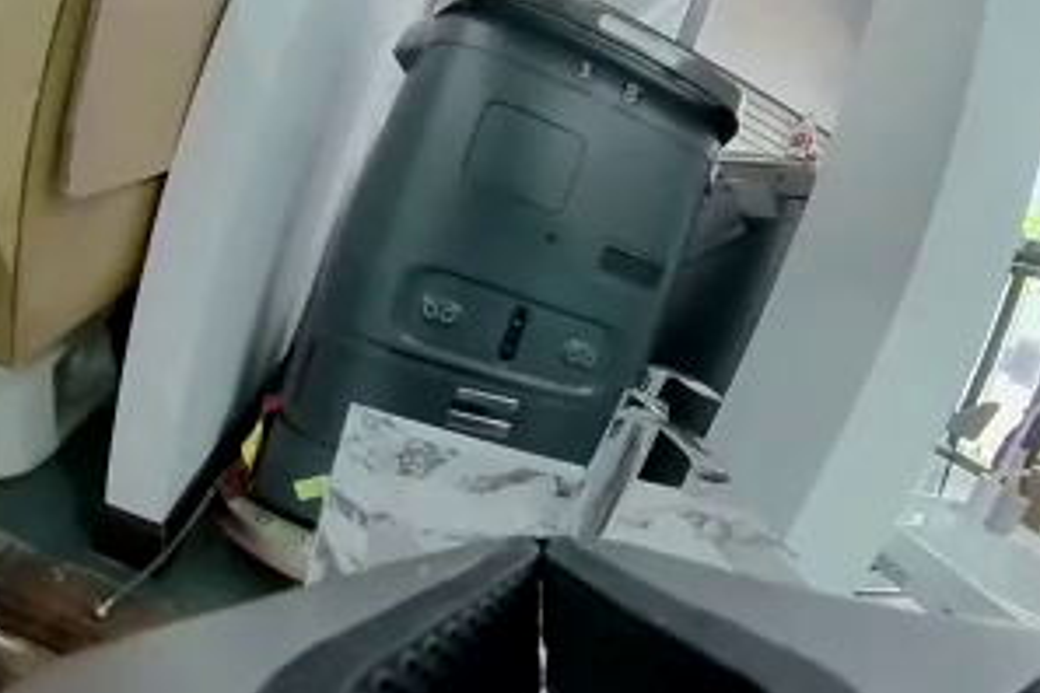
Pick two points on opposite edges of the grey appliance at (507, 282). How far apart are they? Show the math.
Real size ≈ 54.2 cm
Endpoints: (340, 219), (658, 339)
Size in the image = √((658 − 340)² + (339 − 219)²) = 340 px
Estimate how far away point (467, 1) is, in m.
0.697
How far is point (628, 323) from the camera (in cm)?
83.9
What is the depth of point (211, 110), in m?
0.579
